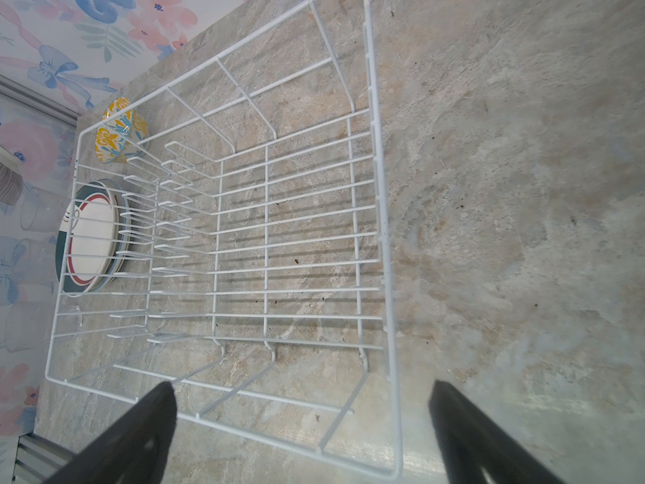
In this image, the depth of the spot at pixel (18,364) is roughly 56 centimetres.
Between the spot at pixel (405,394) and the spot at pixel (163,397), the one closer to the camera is the spot at pixel (163,397).
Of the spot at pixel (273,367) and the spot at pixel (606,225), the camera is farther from the spot at pixel (273,367).
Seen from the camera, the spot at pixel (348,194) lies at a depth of 32 centimetres.
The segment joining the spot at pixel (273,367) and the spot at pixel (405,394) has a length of 15 centimetres.
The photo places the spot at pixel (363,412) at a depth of 27 centimetres.
